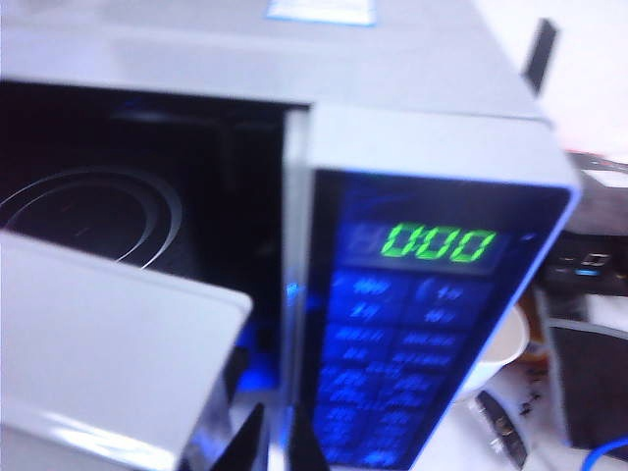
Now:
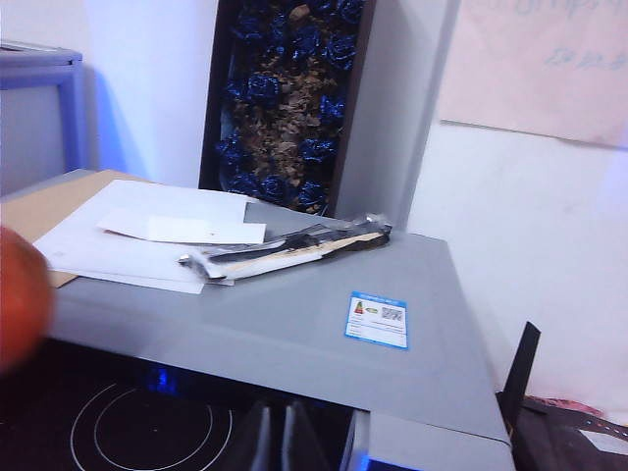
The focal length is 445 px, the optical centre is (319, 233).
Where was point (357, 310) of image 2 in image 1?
out of view
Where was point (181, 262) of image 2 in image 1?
out of view
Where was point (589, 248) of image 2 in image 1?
out of view
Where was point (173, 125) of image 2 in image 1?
out of view
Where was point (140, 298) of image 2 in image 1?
out of view
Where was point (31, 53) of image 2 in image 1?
out of view
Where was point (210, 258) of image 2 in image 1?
out of view
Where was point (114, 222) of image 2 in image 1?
out of view
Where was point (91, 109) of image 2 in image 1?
out of view
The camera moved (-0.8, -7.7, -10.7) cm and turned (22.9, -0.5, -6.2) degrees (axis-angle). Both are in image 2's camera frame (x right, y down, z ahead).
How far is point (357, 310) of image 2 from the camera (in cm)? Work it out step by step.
Match in image 1: out of view, so can't triangulate
Estimated depth ≈ 33.8 cm
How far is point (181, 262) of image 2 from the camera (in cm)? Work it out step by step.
Match in image 1: out of view, so can't triangulate
Estimated depth ≈ 35.6 cm
